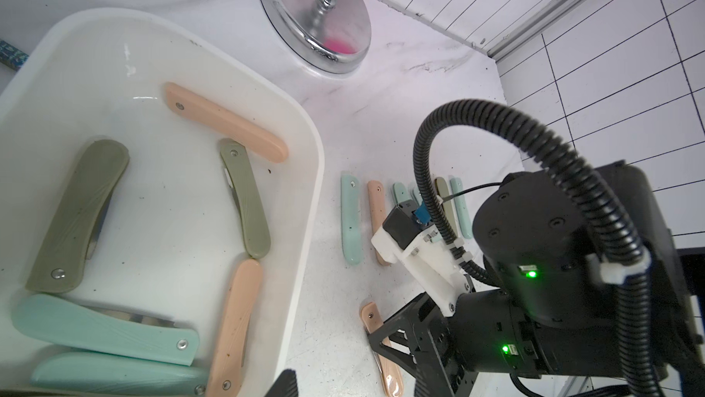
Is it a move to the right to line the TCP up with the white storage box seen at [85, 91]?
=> no
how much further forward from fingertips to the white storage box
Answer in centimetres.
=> approx. 11.8 cm
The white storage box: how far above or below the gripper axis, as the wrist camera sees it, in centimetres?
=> 8.7 cm up
